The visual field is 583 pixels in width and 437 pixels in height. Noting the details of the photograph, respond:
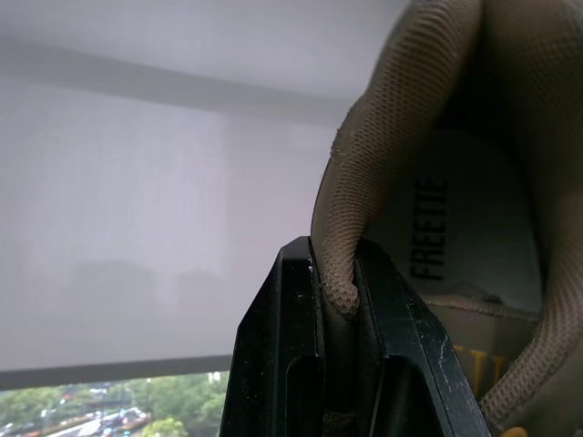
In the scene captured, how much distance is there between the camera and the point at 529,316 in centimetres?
8.9

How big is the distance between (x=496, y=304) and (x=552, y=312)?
0.021m

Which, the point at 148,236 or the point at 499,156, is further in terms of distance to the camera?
the point at 148,236

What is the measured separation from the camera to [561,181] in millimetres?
81

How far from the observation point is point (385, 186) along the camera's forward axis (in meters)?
0.077

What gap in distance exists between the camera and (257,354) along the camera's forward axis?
2.45 inches

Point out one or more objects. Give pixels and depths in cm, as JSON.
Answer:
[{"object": "shoe", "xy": [364, 173], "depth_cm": 7.3}, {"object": "smooth printed insole", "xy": [456, 246], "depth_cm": 10.4}]

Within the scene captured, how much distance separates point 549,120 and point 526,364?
0.049 meters

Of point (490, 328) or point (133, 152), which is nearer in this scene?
point (490, 328)

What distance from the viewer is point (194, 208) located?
29.15 inches

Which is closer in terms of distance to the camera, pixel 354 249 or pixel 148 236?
pixel 354 249

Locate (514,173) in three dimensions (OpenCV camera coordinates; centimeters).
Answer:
(6.3, -1.2, 10.3)

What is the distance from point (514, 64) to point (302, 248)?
0.183 feet

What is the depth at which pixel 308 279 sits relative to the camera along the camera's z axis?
7.2cm

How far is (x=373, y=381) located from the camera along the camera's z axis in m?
0.064

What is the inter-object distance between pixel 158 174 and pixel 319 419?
73.5 cm

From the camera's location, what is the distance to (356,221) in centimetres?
7.6

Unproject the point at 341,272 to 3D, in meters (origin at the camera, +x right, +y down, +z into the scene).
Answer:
(0.010, 0.011, 0.074)
